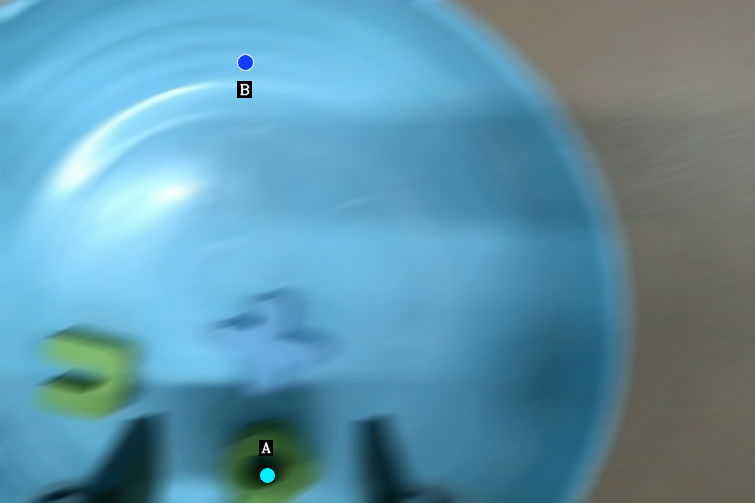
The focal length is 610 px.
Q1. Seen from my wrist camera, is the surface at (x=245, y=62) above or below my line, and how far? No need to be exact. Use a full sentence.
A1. For the arm to point straight at the surface at (x=245, y=62), its up/down shift in the gripper's own frame is 11 cm up.

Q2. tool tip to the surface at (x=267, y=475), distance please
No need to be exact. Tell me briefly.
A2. The surface at (x=267, y=475) lies roughly 2 cm from the fingertips.

